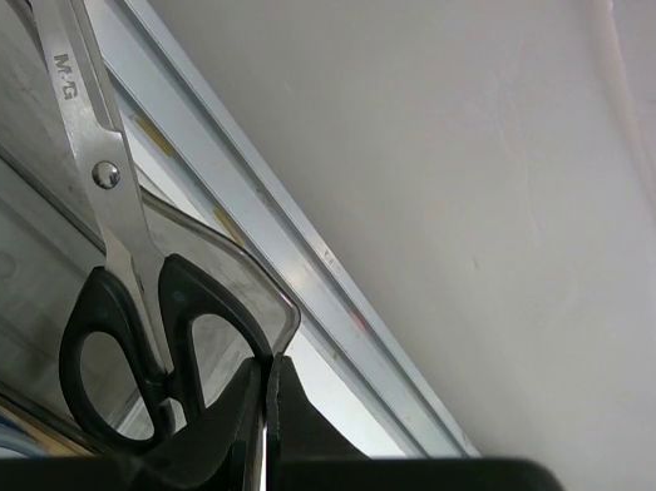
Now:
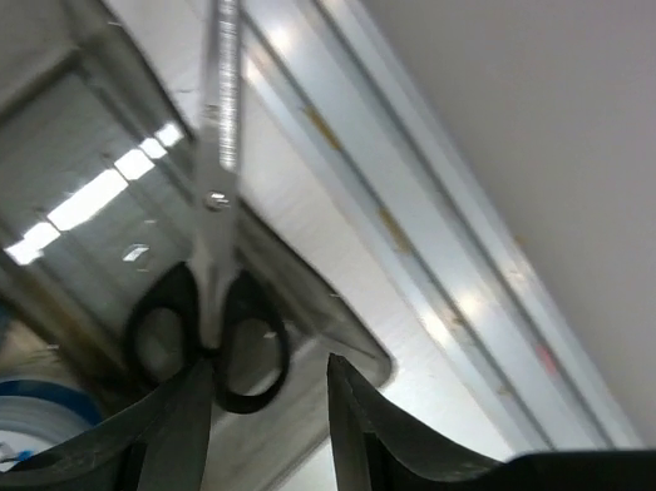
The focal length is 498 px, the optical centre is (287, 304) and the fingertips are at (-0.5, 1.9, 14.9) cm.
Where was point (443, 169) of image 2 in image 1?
[261, 171]
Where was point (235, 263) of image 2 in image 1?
[156, 248]
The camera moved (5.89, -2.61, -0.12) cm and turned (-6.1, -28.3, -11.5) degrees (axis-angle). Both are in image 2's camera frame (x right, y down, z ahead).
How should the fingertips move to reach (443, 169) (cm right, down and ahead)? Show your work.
In image 1: (261, 171)
Lens distortion: small
Corrected for the turn = (261, 171) rotated by (6.1, 28.3, 11.5) degrees = (565, 116)
Parallax in x = 565 - 443 = 122 px
Pixels from centre = 565 - 287 = 278 px
Depth = (focal length · move right - pixels from centre · move ahead) / parallax = (498 · 5.89 - 278 · (-0.12)) / 122 = (2933.22 - (-33.36)) / 122 = 2966.58 / 122 = 24.3 cm
Right of the camera = (x - centre x) · depth / focal length = (443 - 287) · 24.3 / 498 = 7.6 cm
Down from the camera = (y - centre y) · depth / focal length = (169 - 304) · 24.3 / 498 = -6.6 cm
From the fingertips = (right, down, depth) - fingertips = (7.6, -6.6, 24.3) - (-0.5, 1.9, 14.9) = (8.1, -8.5, 9.4) cm
Between the fingers? no
